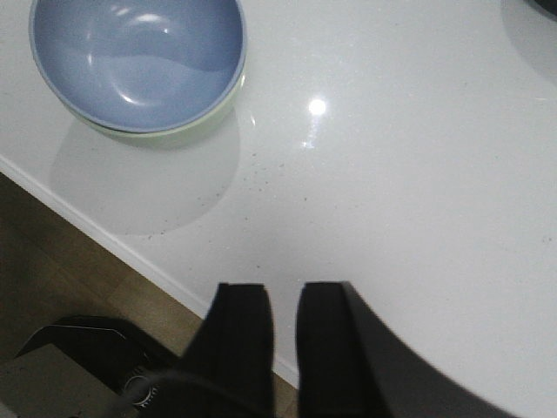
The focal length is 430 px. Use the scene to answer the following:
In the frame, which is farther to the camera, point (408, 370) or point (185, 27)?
point (185, 27)

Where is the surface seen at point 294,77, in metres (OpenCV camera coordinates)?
(0.016, -0.101, 0.357)

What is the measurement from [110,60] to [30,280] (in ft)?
2.968

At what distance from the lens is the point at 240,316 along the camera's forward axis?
9.7cm

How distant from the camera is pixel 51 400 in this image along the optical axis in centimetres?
67.0

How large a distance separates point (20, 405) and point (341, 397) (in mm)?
714

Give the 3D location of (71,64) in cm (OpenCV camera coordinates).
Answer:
(-13.9, -9.2, 29.5)

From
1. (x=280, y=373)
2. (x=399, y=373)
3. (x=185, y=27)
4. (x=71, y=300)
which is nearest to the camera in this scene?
(x=399, y=373)

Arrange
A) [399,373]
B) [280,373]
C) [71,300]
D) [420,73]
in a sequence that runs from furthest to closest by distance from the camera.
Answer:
1. [71,300]
2. [420,73]
3. [280,373]
4. [399,373]

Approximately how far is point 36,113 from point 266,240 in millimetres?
209

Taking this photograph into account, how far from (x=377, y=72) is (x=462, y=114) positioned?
3.01 inches

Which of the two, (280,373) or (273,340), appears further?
(280,373)

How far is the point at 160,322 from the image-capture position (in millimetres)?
1004

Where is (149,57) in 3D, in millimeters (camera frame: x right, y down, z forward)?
(-97, -109, 331)

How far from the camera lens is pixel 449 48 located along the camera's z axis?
14.59 inches

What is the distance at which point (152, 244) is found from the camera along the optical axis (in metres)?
0.305

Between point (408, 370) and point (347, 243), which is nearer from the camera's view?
point (408, 370)

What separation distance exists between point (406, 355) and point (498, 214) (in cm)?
27.4

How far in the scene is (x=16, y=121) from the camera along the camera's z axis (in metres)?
0.339

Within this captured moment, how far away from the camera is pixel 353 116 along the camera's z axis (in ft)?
1.130

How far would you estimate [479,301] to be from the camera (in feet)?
0.969

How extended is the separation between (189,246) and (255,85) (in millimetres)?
143

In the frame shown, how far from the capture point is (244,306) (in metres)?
0.101
